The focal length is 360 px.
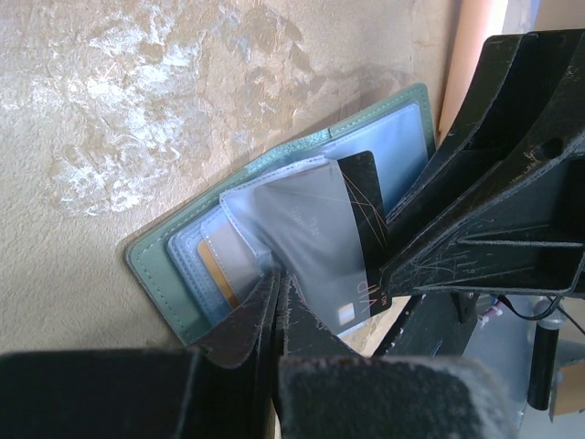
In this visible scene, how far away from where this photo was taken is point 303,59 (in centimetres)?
16.7

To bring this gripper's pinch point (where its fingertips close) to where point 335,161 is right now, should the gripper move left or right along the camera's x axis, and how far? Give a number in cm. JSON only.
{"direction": "right", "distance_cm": 2.3}

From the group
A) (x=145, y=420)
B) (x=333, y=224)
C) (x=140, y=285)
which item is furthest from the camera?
(x=333, y=224)

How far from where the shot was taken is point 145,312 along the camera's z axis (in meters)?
0.12

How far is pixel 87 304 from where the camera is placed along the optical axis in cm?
10.9

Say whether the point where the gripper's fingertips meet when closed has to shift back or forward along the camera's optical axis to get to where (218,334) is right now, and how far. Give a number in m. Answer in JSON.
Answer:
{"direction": "back", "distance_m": 0.065}

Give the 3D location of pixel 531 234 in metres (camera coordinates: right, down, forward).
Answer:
(0.095, 0.005, 0.144)

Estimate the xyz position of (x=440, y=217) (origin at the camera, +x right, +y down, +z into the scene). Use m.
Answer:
(0.057, -0.002, 0.144)

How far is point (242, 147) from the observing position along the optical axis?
5.77 inches

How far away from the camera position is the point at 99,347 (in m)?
0.11

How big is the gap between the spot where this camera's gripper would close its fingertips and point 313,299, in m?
0.02

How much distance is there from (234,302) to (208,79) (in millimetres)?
85

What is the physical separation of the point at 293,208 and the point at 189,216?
0.04 m

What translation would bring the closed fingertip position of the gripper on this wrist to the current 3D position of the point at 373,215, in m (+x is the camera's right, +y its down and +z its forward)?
(0.041, -0.027, 0.006)

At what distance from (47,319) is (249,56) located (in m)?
0.12

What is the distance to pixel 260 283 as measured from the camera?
0.422 ft

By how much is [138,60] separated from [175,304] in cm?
8.2

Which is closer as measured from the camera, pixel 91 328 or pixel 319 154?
pixel 91 328

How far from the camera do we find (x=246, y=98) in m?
0.14

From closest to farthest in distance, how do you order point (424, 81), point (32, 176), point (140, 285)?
point (32, 176), point (140, 285), point (424, 81)

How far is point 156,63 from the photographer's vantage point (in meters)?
0.12

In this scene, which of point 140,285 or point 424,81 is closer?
point 140,285

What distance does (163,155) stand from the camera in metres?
0.12

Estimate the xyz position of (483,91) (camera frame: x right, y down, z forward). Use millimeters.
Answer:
(85, -60, 162)

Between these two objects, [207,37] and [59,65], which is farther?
[207,37]
